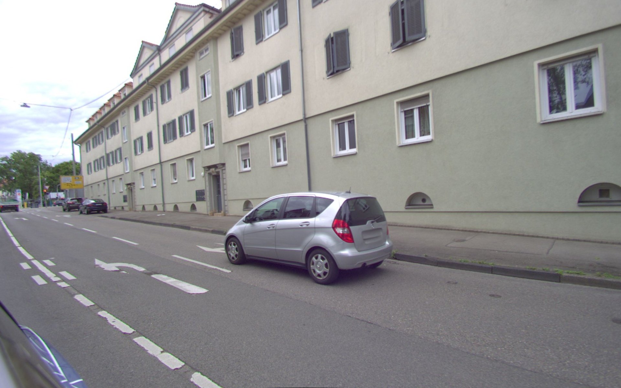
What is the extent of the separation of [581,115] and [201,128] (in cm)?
1767

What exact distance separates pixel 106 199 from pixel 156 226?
25.1 meters

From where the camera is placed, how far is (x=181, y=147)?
22279 millimetres

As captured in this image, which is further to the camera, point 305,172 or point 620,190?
point 305,172

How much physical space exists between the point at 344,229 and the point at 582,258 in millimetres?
4488

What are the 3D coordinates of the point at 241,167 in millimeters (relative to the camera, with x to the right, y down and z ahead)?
(-3492, -1352, 17508)

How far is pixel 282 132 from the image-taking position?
14.7 metres

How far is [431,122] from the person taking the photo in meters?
9.73

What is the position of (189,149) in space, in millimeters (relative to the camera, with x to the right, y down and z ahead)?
(-7718, -2793, 21386)

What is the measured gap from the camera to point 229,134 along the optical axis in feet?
58.0

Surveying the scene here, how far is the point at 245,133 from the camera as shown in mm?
16622

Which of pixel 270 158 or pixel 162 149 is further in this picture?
pixel 162 149

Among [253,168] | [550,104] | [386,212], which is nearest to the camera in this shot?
[386,212]

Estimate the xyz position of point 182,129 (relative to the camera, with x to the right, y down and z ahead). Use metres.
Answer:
(-8.36, -4.16, 21.94)

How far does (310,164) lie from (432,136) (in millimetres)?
5207

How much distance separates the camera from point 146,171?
27.6 m

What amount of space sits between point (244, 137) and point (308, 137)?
469cm

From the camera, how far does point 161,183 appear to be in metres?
25.3

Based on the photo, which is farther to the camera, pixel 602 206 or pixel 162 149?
pixel 162 149

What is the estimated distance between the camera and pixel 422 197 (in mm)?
10092

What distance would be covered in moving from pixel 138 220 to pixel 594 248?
20882 mm

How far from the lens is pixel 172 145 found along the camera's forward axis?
2321 centimetres

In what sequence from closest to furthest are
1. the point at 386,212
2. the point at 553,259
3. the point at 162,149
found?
the point at 386,212, the point at 553,259, the point at 162,149
